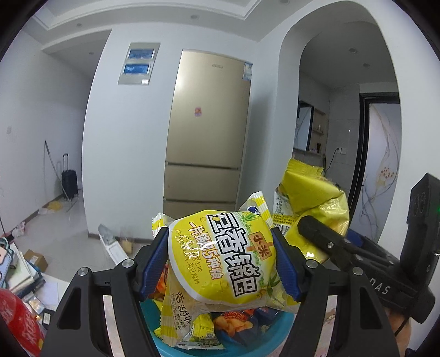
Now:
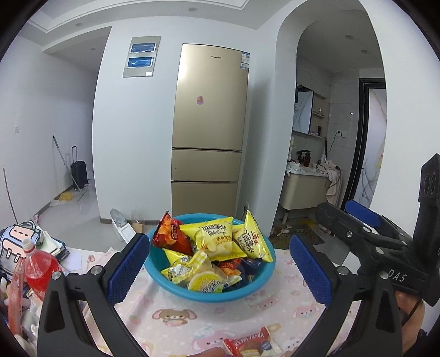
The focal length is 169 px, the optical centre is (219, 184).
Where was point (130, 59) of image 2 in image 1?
[126, 65]
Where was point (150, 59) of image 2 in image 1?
[148, 66]
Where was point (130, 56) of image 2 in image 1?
[127, 62]
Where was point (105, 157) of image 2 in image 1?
[95, 169]
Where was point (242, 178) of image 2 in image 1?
[239, 197]
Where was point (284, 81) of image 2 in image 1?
[286, 95]
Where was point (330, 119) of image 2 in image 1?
[329, 136]
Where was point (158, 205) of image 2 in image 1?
[148, 222]
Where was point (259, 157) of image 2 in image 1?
[258, 175]
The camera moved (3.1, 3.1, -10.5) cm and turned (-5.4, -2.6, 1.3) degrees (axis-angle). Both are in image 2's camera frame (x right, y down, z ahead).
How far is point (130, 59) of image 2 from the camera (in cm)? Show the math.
Same point in image 1: (126, 65)
Lens distortion: too large to triangulate
Depth by eye ≈ 119.7 cm
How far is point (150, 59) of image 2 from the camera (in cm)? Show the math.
Same point in image 1: (148, 66)
Lens distortion: too large to triangulate
Depth by eye ≈ 126.1 cm
